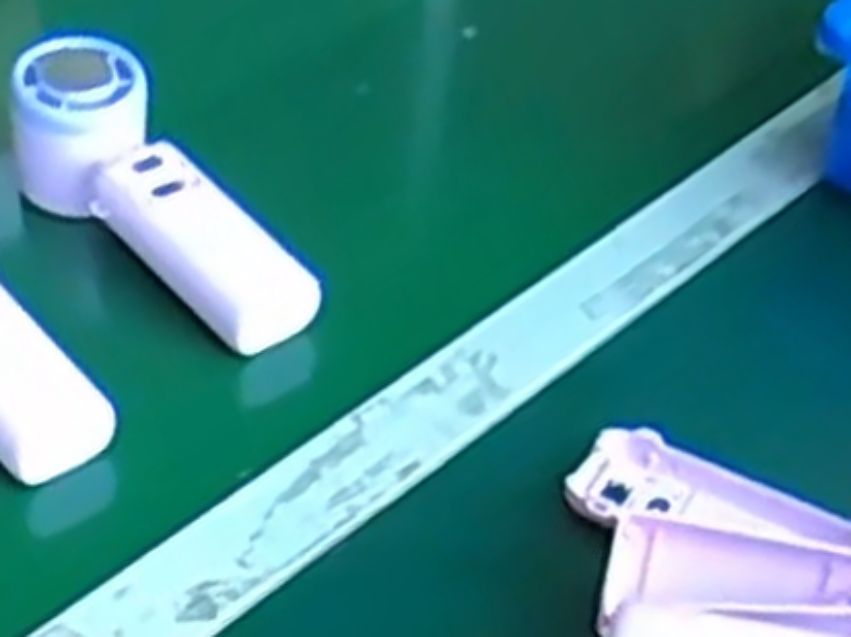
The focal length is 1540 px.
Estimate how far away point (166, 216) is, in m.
0.594
